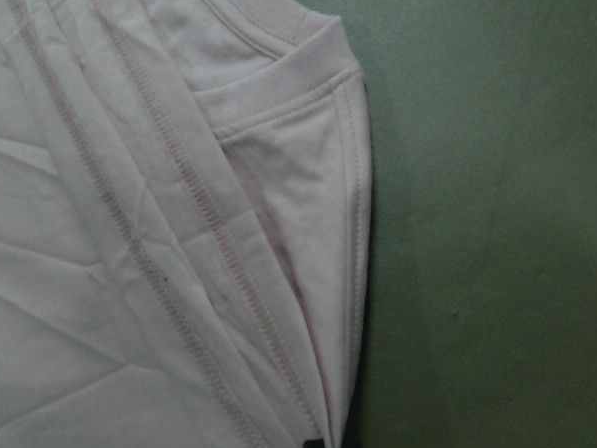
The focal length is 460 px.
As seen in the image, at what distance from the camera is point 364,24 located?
168 millimetres

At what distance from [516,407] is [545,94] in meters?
0.10

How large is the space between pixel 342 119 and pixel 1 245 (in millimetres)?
147

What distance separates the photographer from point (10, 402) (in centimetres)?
17.9

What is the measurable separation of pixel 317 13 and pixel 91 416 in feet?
0.57

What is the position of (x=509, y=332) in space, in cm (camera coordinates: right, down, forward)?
(6.7, 3.5, 14.9)

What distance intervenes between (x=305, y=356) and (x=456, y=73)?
0.362ft

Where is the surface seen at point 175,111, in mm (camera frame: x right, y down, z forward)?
(-48, -44, 178)

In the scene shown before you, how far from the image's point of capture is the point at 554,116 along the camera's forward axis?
0.502ft

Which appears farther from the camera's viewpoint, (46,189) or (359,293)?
(46,189)

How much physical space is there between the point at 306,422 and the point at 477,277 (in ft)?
0.24

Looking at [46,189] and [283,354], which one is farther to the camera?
[46,189]

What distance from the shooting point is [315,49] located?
0.17 m

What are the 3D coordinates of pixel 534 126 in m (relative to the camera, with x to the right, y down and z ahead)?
(0.078, -0.032, 0.154)

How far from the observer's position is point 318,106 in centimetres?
16.8

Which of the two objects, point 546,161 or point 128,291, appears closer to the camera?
point 546,161

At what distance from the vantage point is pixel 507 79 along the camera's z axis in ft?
0.52

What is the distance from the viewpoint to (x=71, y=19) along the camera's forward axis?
0.629 ft

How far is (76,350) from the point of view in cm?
17.7

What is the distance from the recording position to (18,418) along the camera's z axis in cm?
17.8
